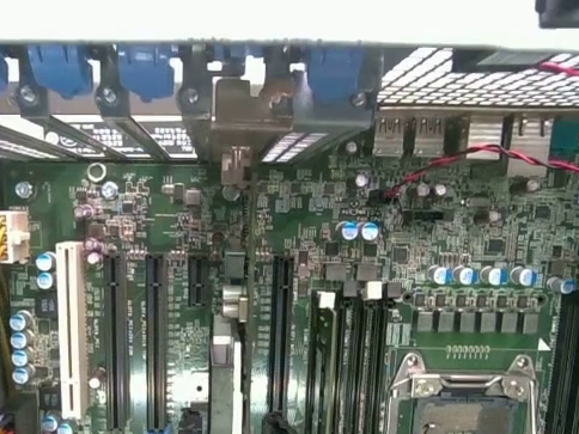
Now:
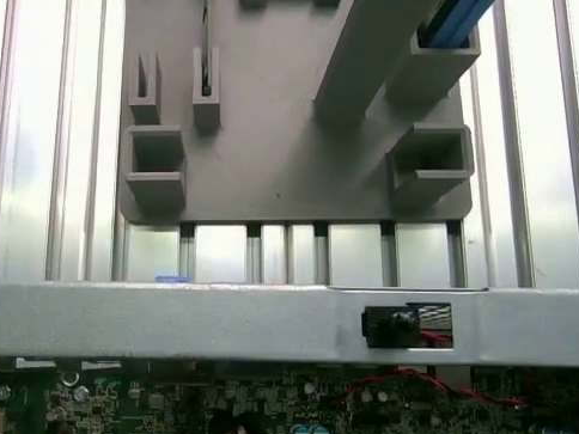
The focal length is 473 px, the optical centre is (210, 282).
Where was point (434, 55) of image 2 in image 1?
out of view
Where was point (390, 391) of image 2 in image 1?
[448, 186]
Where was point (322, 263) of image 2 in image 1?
hidden
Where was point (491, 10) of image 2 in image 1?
out of view
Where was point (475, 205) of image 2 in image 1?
out of view
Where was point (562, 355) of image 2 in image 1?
out of view
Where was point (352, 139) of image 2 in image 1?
out of view
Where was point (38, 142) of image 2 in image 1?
out of view
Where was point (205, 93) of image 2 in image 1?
out of view
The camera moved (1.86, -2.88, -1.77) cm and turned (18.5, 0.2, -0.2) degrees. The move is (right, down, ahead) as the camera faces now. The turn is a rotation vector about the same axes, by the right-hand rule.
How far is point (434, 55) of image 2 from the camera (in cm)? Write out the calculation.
In image 1: out of view, so can't triangulate
Depth by eye ~ 24.8 cm
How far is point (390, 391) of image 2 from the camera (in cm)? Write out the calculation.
In image 1: (448, 186)
Lens distortion: small
Corrected for the turn = (448, 186) rotated by (-18.5, -0.2, 0.2) degrees = (443, 341)
Shift in x = 443 - 390 = 53 px
Pixels from centre = 443 - 210 = 233 px
Depth = (focal length * move right - pixels from centre * move ahead) / shift = (473 * 1.86 - 233 * (-1.77)) / 53 = (879.78 - (-412.41)) / 53 = 1292.19 / 53 = 24.4 cm
